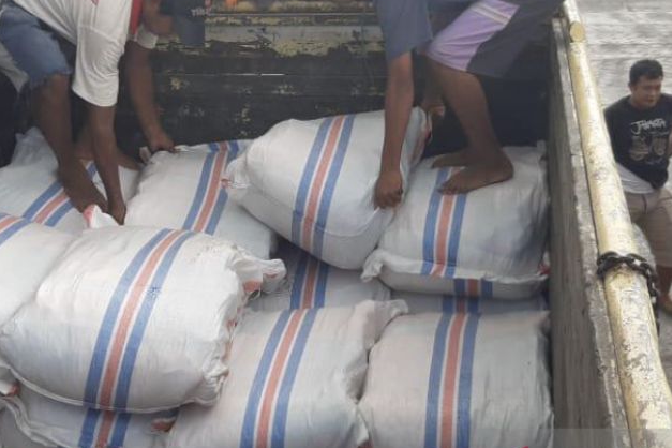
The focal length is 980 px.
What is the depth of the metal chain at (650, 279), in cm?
157.4
